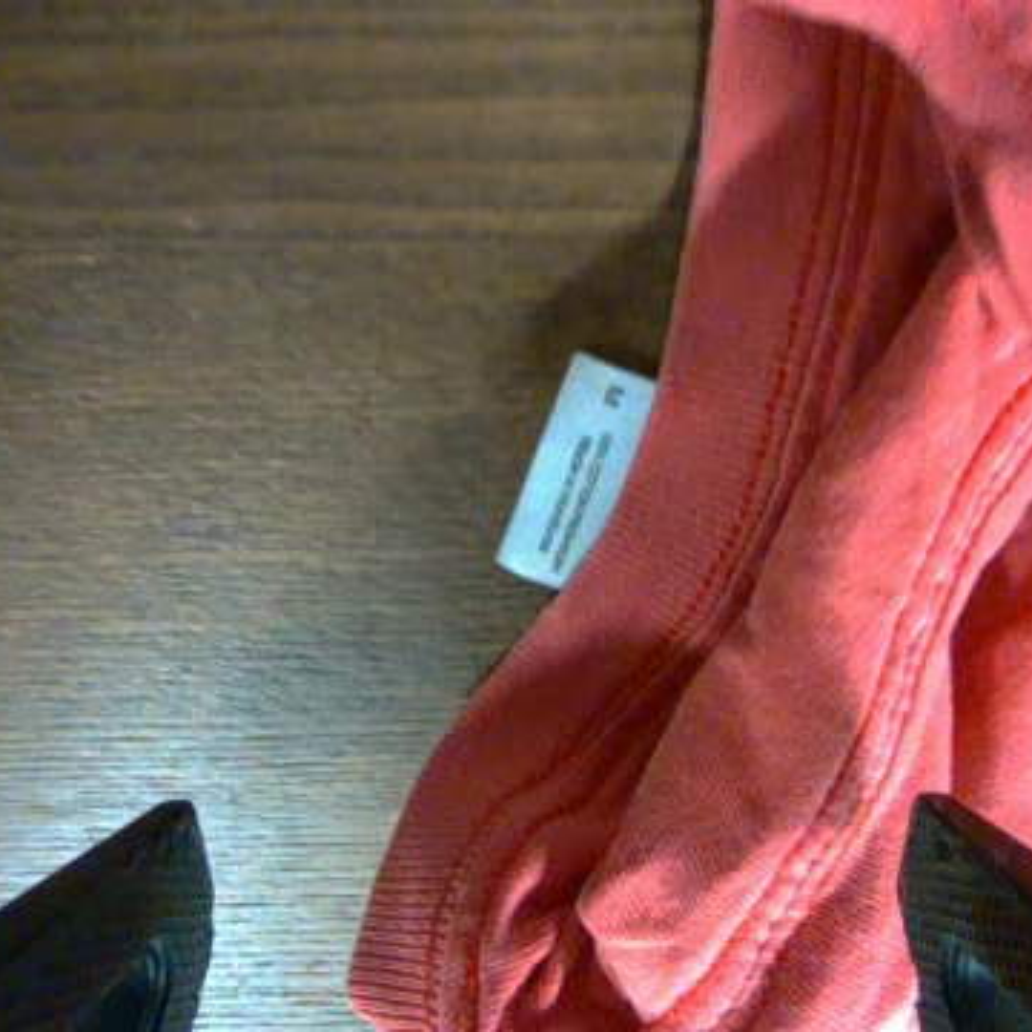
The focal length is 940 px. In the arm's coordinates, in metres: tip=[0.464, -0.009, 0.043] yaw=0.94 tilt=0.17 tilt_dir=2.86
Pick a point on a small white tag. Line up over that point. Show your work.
Small white tag: pixel (569, 491)
Going straight down, the gripper lands at: (573, 693)
Offset right in the image ≈ -0.001 m
Offset up in the image ≈ 0.025 m
Image right, in the arm's axes = (cos(yaw), sin(yaw)) = (cos(0.94), sin(0.94)) = (0.590, 0.808)
Image up, in the arm's axes = (-sin(yaw), cos(yaw)) = (-0.808, 0.590)
Move = offset right × image right + offset up × image up = -0.001 × (0.590, 0.808) + 0.025 × (-0.808, 0.590) = (-0.021, 0.014) m
Goal = tip + move = (0.464, -0.009) + (-0.021, 0.014) = (0.443, 0.005) m
Length of the move = √((-0.021)² + 0.014²) = 0.025 m
Lined up before the move (within 0.02 m)? 0.025 ≥ 0.02, so no
